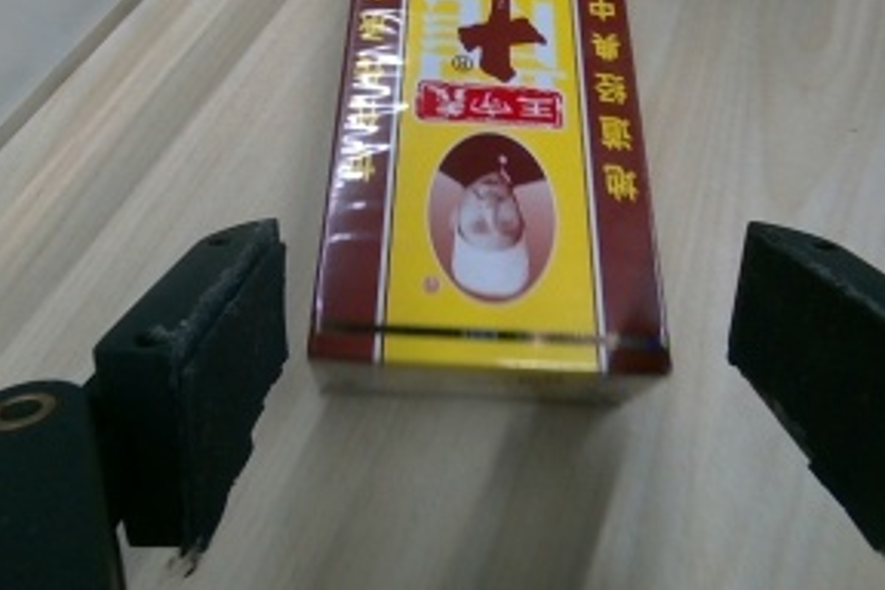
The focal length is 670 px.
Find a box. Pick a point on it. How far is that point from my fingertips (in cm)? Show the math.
Where the fingertips would meet: pixel (508, 265), depth ≈ 11.4 cm
Box: pixel (490, 268), depth ≈ 11.1 cm
Ahead = object depth − fingertip depth = 11.1 − 11.4 = -0.3 cm
Right of the fingertips ≈ -0.3 cm
Down from the fingertips ≈ 0.0 cm
Straight-line distance = √(ahead² + right² + down²) = √((-0.3)² + (-0.3)² + 0.0²) = 0.4 cm
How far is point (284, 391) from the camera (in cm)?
12.4
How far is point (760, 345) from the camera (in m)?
0.090
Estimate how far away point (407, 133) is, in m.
0.122
